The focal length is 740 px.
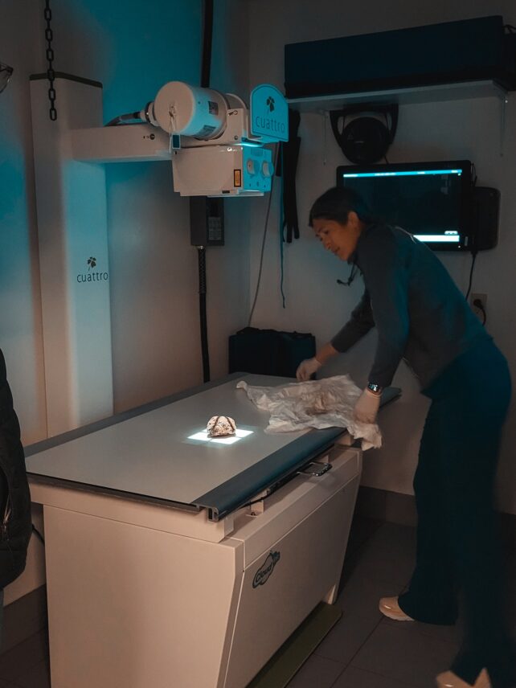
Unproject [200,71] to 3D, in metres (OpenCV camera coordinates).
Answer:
(-0.24, -1.13, 3.08)

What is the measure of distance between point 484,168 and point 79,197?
1.65m

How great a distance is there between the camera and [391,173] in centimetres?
306

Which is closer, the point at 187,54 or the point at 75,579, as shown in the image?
the point at 75,579

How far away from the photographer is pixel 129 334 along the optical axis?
2795mm

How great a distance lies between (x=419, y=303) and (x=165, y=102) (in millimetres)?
907

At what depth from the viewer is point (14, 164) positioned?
221cm

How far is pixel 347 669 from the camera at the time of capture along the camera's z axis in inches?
89.1

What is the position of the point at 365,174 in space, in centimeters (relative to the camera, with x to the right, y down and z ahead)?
(45, -72, 312)

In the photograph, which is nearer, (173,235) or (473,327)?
(473,327)

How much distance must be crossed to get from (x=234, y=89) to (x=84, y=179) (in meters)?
1.32

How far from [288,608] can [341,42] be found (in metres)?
2.07

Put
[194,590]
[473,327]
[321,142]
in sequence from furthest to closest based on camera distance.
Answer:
1. [321,142]
2. [473,327]
3. [194,590]

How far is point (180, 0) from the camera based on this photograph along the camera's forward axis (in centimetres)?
293

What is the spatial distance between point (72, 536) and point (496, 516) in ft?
3.83

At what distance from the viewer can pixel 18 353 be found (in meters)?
2.28

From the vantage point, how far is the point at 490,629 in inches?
80.9

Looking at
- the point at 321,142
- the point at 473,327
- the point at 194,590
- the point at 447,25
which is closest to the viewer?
the point at 194,590

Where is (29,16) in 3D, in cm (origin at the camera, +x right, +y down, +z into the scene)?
(-68, -98, 222)

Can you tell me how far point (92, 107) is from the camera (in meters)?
2.25

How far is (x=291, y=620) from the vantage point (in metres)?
2.22

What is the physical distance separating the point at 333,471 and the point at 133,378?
0.93 m

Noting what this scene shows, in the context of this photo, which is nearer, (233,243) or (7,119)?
(7,119)
